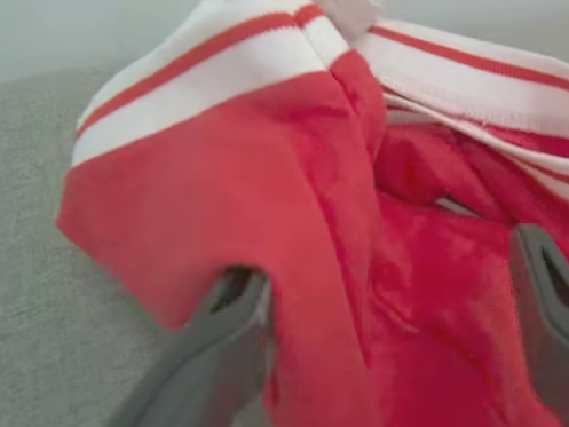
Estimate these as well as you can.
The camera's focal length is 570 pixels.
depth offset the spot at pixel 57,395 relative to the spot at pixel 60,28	-23 cm
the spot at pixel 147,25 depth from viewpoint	41 cm
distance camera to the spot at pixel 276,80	13 cm
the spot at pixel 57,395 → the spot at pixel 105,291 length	3 cm
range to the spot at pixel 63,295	20 cm
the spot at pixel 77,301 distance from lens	19 cm
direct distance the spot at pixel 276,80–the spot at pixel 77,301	11 cm
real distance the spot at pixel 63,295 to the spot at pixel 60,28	26 cm
